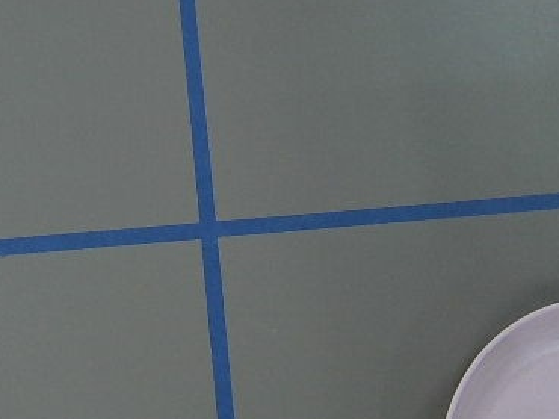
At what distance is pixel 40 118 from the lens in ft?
1.429

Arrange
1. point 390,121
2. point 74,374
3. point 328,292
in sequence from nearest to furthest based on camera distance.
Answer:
point 74,374 → point 328,292 → point 390,121

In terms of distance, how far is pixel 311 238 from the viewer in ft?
1.430

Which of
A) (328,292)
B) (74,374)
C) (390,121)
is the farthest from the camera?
(390,121)

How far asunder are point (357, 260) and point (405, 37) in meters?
0.153

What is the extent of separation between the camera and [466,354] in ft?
1.406

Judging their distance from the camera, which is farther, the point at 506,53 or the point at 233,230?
the point at 506,53

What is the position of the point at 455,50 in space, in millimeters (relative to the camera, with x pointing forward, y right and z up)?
(476, 114, 103)

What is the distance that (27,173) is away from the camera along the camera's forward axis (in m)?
0.427

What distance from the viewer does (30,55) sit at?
445 mm

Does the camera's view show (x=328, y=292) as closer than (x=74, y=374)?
No

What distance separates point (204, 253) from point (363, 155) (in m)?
0.119

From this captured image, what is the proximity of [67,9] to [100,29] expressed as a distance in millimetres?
25

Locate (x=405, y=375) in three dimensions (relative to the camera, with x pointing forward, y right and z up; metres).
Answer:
(0.421, 0.076, -0.100)

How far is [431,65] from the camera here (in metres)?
0.471

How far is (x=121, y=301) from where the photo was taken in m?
0.414

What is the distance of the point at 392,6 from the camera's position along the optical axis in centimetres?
47.9

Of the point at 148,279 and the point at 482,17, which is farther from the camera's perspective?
the point at 482,17

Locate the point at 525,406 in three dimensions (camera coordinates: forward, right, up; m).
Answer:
(0.421, 0.146, -0.117)

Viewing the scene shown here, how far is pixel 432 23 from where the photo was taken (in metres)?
0.479

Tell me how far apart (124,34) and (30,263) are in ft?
0.521

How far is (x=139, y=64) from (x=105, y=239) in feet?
0.380

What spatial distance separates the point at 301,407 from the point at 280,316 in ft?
0.181
